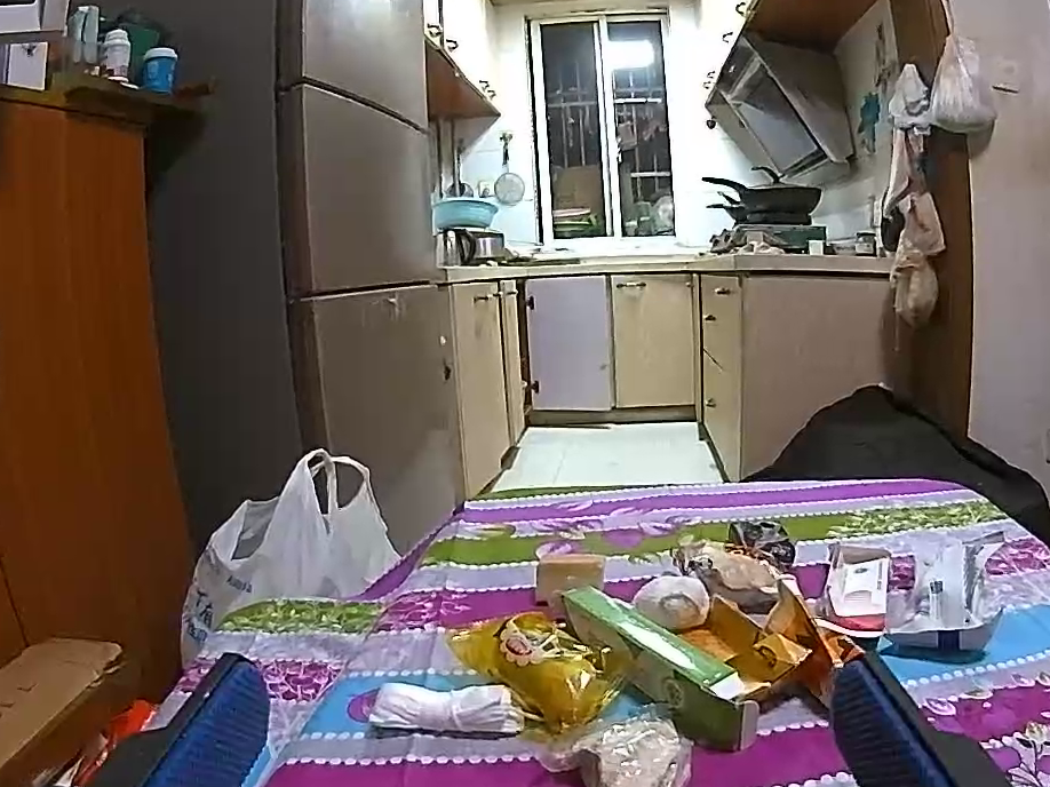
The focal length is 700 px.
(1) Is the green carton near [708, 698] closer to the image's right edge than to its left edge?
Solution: yes
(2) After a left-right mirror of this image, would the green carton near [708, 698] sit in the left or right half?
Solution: left
